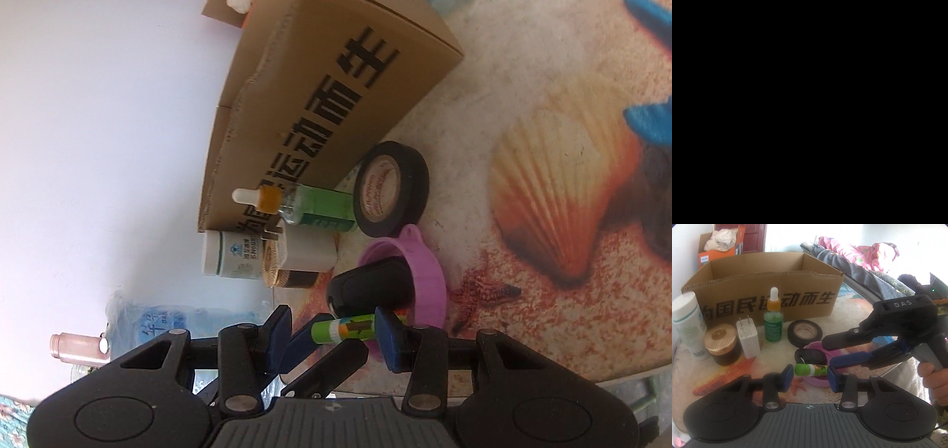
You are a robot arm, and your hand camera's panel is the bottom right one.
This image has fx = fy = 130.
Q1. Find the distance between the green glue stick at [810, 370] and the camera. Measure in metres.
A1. The camera is 0.146 m from the green glue stick at [810, 370].

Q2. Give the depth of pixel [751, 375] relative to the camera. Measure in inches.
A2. Roughly 6.7 in.

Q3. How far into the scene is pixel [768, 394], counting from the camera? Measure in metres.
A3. About 0.069 m from the camera.

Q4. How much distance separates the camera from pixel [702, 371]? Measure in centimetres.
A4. Depth: 15.0 cm.

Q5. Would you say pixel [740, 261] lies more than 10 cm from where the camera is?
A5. Yes.

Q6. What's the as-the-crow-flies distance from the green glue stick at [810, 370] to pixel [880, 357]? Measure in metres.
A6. 0.097 m

